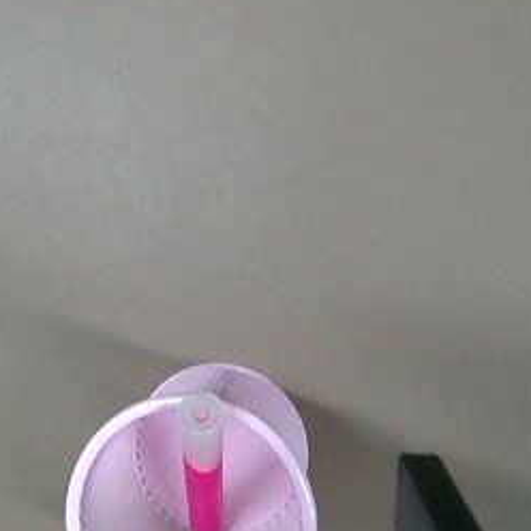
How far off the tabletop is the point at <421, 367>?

0.0cm.

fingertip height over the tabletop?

22.5cm.

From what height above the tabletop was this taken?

38.8cm.

